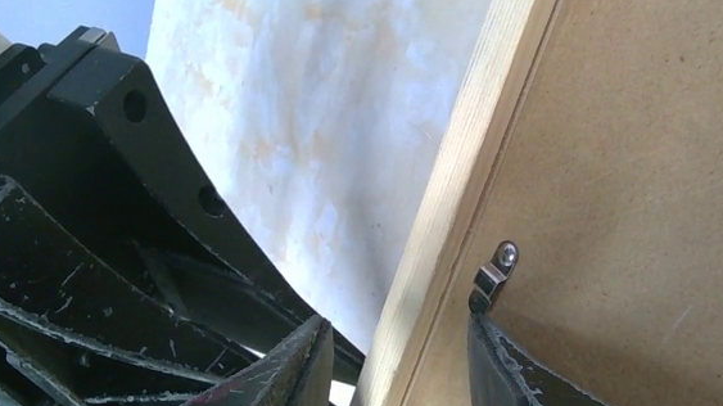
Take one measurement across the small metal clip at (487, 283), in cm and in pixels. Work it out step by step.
Real size ≈ 2.3 cm
Edges: (471, 312), (512, 241)
Size in pixels = √((512 - 471)² + (312 - 241)²) = 82 px
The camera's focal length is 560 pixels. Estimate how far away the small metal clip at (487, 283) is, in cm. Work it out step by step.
Distance = focal length × real size / size in pixels = 560 × 2.3 / 82 = 15.7 cm
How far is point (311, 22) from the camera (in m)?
0.241
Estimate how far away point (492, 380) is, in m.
0.106
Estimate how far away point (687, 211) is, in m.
0.114
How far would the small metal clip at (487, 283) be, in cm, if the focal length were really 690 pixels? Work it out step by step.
Distance = focal length × real size / size in pixels = 690 × 2.3 / 82 = 19.4 cm
